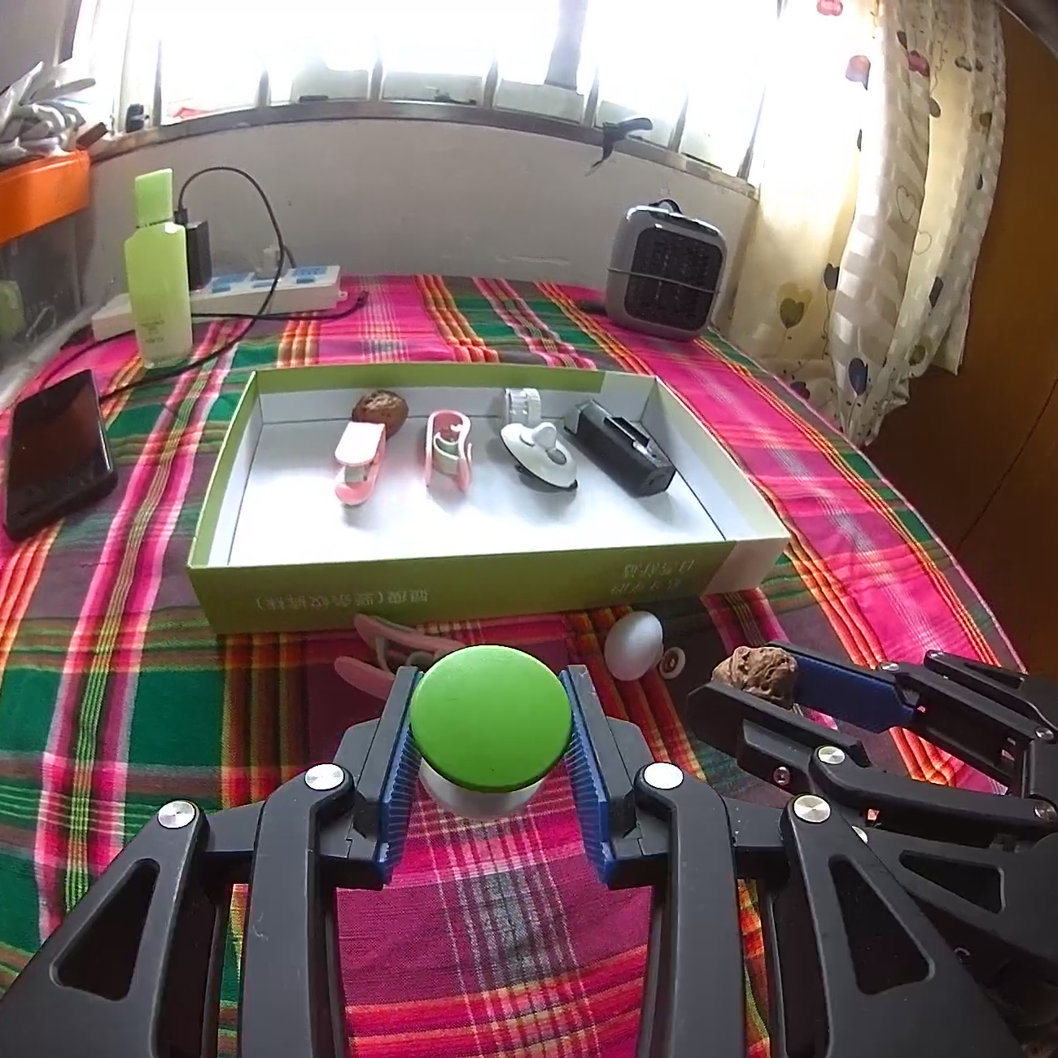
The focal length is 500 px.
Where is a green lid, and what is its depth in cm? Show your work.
Pixel: (488, 710)
Opposite edges: (409, 719), (570, 719)
Size in the image = 570 − 409 = 161 px
Real size ≈ 3.2 cm
Depth = focal length × real size ÷ size in the image = 500 × 3.2 ÷ 161 = 9.9 cm
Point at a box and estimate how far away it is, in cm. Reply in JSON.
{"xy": [393, 538], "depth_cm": 21.0}
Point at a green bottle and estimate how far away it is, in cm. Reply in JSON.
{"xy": [158, 247], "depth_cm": 24.3}
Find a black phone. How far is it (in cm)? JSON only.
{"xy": [76, 472], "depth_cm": 20.0}
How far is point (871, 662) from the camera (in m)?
0.195
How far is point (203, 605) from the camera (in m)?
0.149
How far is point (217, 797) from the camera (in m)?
0.125
